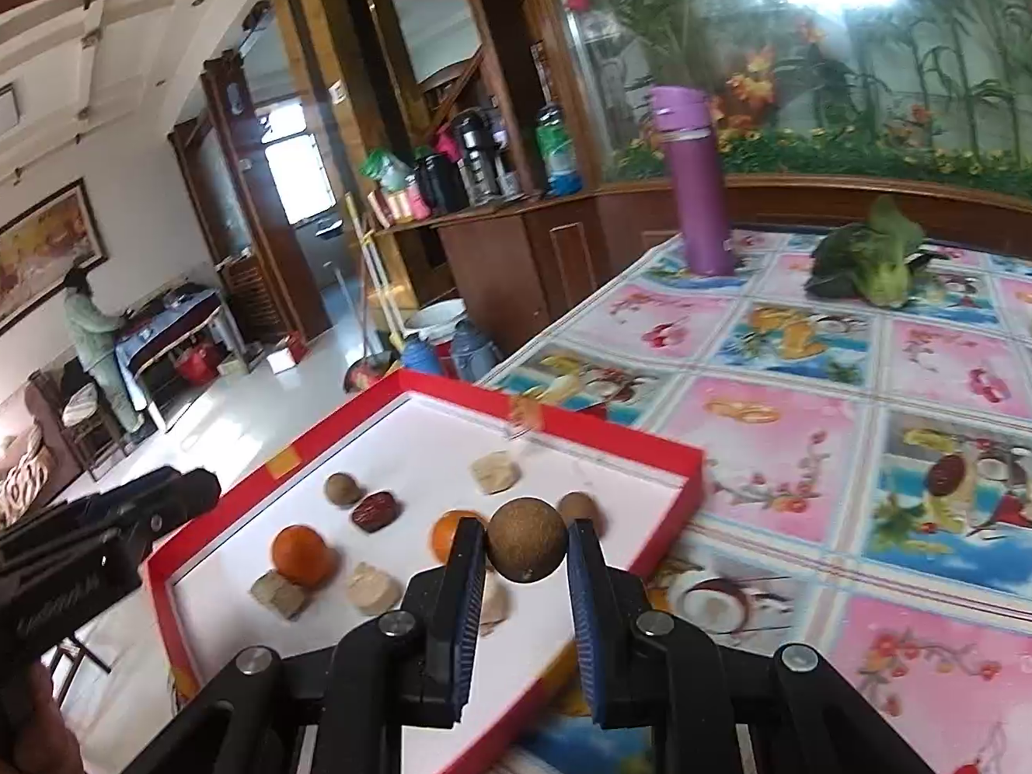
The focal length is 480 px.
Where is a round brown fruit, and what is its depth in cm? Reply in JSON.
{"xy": [525, 541], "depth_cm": 11.7}
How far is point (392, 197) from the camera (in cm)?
181.5
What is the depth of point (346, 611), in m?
0.219
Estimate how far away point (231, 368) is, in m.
3.348
